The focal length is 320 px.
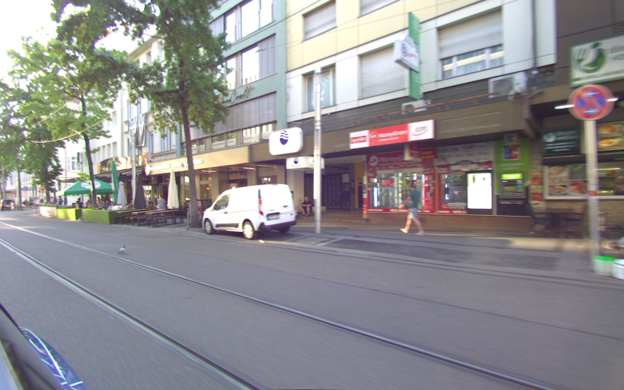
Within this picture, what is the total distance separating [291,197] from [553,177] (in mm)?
8348

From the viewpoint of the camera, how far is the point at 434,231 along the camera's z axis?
10.8 m

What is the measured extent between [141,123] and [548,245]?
30627 millimetres

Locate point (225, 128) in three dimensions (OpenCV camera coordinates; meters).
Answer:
(-5.20, -4.05, 20.66)

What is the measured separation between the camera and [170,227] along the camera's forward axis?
16.2m

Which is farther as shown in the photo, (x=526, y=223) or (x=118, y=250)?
(x=526, y=223)

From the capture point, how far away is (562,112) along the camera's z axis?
9.65m

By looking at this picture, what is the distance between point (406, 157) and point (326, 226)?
4.40m

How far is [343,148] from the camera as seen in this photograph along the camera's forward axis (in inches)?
470

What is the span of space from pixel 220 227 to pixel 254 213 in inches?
84.9

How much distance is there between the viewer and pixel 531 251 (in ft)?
24.3

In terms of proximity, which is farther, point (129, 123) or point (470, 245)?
point (129, 123)

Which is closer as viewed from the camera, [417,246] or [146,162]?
[417,246]

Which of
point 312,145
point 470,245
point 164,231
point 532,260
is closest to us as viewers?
point 532,260

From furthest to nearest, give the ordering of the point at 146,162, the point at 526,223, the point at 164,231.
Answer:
the point at 146,162 → the point at 164,231 → the point at 526,223

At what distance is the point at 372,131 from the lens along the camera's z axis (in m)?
11.0

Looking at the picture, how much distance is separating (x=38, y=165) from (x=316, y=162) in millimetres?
32870

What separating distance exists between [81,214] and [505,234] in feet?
85.1

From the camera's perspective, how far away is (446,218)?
11977 mm

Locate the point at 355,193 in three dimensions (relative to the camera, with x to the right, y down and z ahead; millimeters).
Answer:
(2632, 5, 17769)

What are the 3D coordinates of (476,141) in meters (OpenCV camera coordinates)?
(5.87, -1.78, 11.24)

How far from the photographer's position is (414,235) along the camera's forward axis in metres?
10.4

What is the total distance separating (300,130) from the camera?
13.2 meters
